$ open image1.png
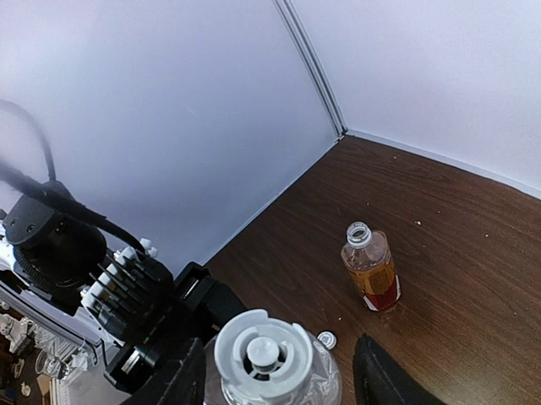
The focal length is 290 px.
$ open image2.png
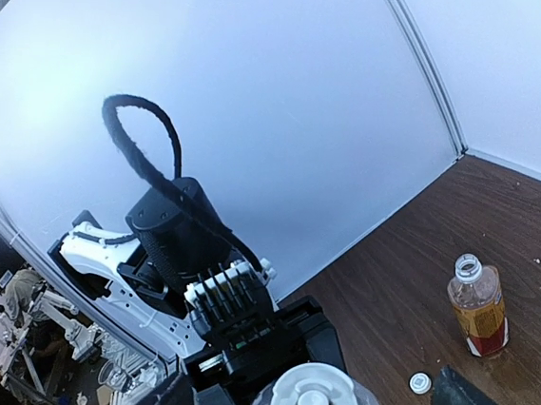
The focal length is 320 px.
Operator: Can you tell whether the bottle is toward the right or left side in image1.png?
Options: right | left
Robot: right
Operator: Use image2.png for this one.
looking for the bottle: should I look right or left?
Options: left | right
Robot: right
